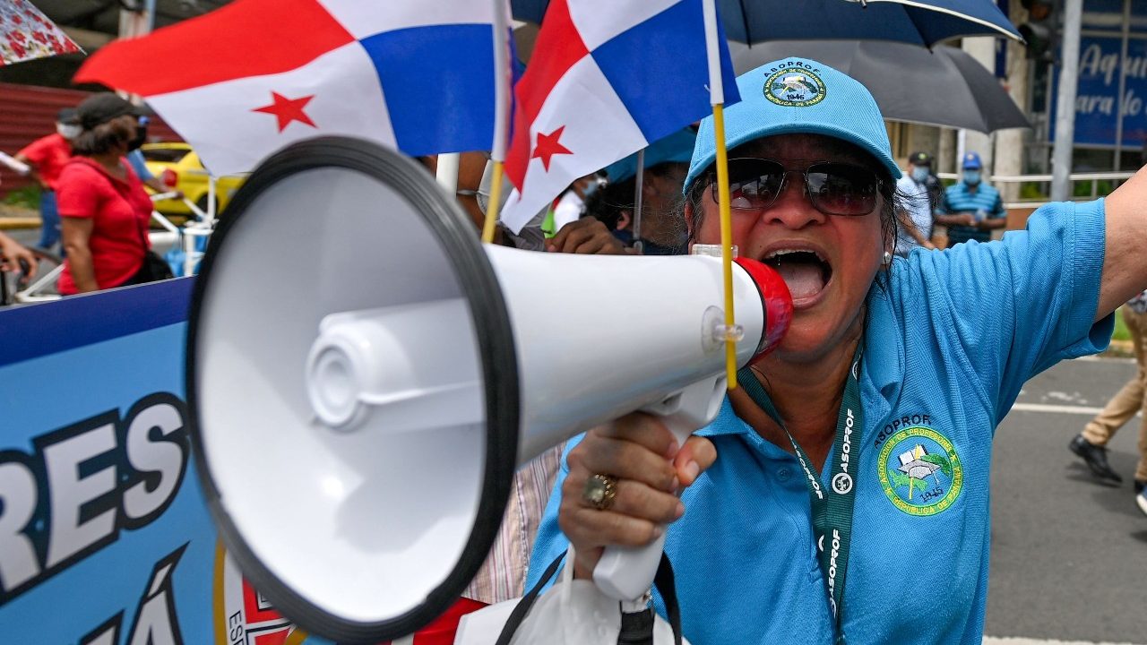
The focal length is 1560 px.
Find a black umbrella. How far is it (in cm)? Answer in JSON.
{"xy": [904, 80], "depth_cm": 334.1}
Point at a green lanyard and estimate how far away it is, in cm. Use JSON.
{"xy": [839, 490], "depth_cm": 134.1}
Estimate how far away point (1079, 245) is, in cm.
139.8
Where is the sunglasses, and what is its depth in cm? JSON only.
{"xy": [817, 184], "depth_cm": 140.7}
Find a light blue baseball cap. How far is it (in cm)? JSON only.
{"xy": [797, 111], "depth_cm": 137.9}
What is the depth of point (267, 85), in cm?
143.4
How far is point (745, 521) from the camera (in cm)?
133.3
